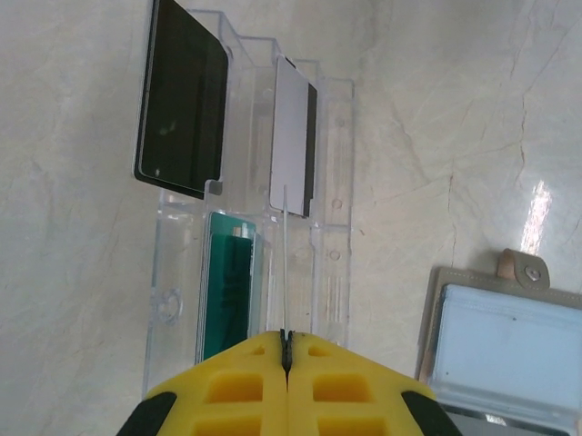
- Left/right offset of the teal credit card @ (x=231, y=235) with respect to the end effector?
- It's 28 mm left.
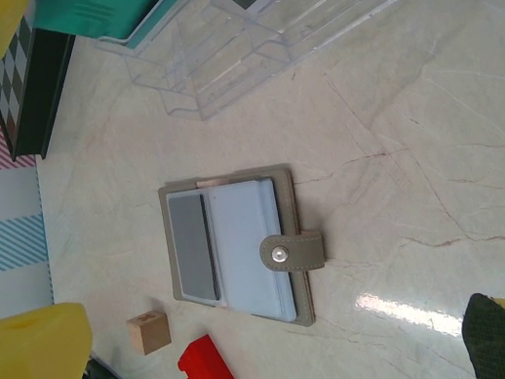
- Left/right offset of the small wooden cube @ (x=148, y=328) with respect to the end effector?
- It's 124 mm left.
